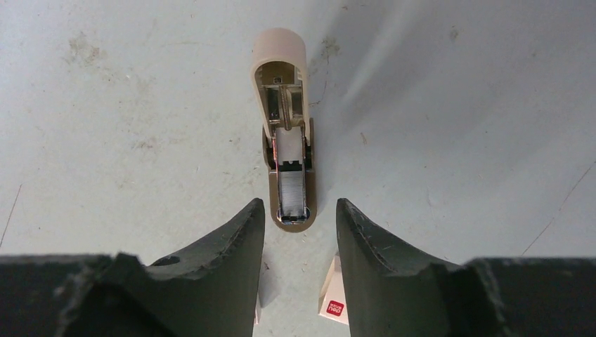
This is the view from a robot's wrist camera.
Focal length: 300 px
Relative to the camera, the beige stapler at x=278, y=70 sits at a depth of 4.6 in.
Taken left-right from the claw, the beige stapler is located 0.3 in to the left.
